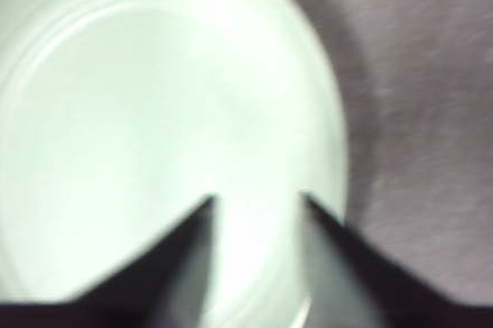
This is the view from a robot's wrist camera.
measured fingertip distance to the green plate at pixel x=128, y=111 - 123 millimeters
